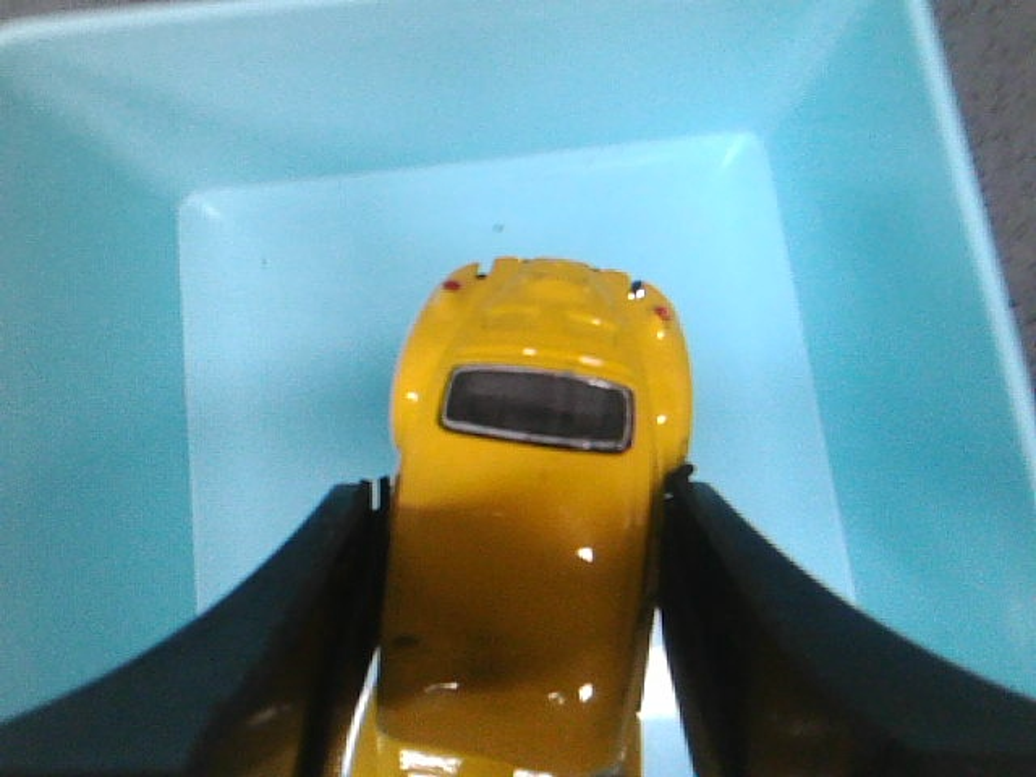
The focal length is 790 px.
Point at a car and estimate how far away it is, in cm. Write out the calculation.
Position in the image: (541, 389)
Opposite edges: (391, 509), (657, 537)
Apparent span = √((657 − 391)² + (537 − 509)²) = 267 px
Physical span ≈ 3.7 cm
Distance = focal length × physical span / apparent span = 790 × 3.7 / 267 = 10.9 cm
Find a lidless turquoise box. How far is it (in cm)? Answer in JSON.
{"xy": [243, 185], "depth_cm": 29.8}
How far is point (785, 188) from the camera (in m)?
0.29
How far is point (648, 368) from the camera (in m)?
0.12
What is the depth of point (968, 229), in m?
0.19
